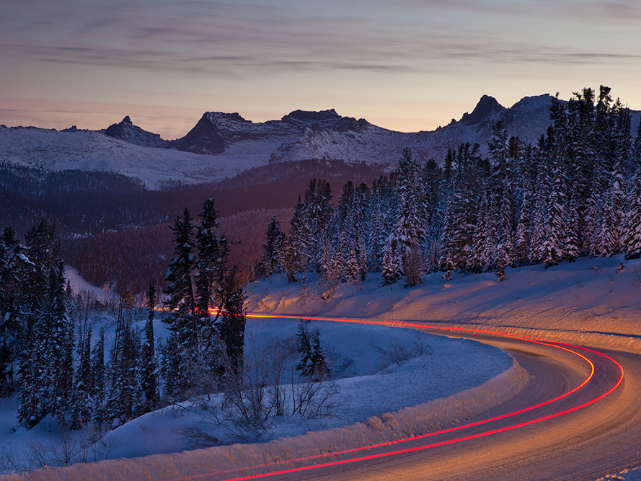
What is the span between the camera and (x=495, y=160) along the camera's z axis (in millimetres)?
62438

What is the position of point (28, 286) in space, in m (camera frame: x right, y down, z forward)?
(-31.46, 4.98, 53.82)

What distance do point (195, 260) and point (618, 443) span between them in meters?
33.5

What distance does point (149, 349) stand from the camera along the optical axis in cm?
5270

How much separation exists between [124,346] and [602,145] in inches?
2308

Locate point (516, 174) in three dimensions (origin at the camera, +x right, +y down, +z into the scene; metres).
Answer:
(24.83, -8.31, 65.40)

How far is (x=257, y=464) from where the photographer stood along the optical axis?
9918mm

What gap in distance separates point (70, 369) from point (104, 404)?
5374 mm

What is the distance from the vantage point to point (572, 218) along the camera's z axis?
50888 mm

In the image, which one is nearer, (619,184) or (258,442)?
(258,442)

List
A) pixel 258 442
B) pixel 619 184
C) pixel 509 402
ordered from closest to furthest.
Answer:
pixel 258 442, pixel 509 402, pixel 619 184

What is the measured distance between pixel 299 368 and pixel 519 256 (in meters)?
31.8

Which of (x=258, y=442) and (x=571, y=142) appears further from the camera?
(x=571, y=142)

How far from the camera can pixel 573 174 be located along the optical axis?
5579 cm

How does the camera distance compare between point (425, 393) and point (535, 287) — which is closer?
point (425, 393)

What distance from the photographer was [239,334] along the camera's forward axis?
39.0 m

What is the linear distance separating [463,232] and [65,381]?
4620 cm

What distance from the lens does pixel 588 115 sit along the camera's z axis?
207 feet

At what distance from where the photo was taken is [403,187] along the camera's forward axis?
2407 inches

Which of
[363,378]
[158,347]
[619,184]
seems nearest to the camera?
[363,378]

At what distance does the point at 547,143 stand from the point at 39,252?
57111 mm

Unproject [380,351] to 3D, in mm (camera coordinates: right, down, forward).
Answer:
(3722, 6942, 31933)

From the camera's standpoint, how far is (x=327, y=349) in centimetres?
3804
